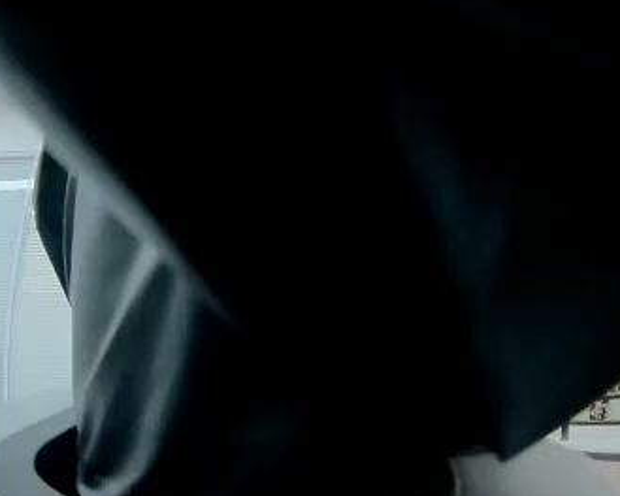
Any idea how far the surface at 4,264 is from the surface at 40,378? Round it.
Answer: ~26 inches.
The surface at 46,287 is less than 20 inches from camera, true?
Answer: No.
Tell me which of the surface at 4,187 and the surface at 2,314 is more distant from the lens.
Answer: The surface at 4,187.
